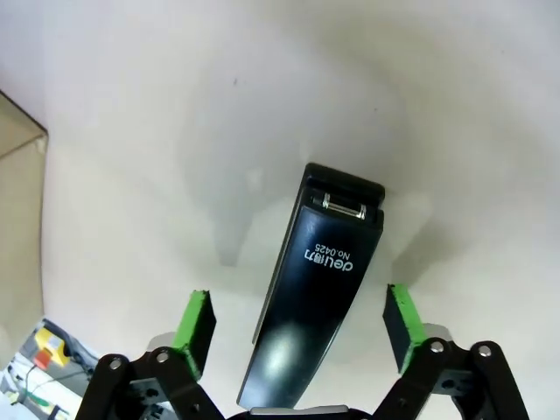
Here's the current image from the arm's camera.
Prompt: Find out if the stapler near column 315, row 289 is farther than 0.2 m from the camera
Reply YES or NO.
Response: NO.

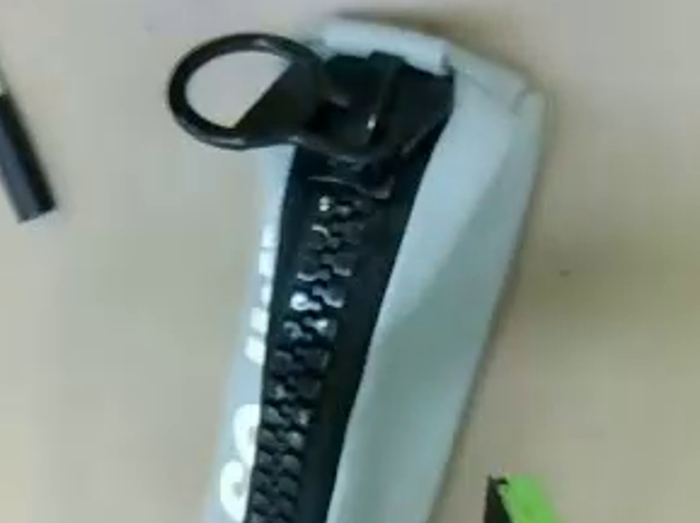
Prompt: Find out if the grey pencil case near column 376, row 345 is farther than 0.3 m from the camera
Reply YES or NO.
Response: NO.

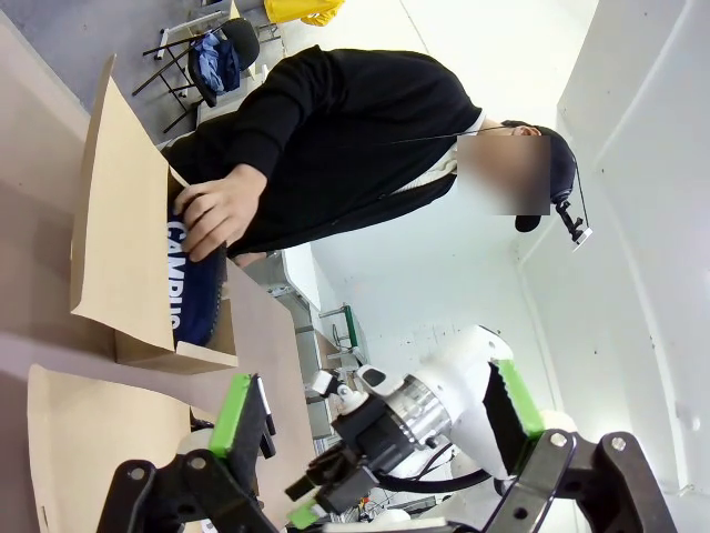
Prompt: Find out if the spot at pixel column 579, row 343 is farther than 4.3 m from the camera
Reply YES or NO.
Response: NO.

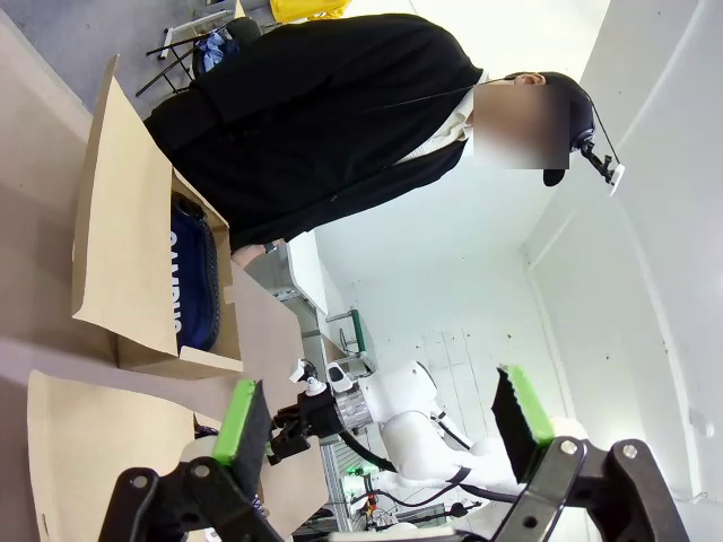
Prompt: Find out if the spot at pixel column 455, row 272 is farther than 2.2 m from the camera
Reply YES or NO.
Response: YES.

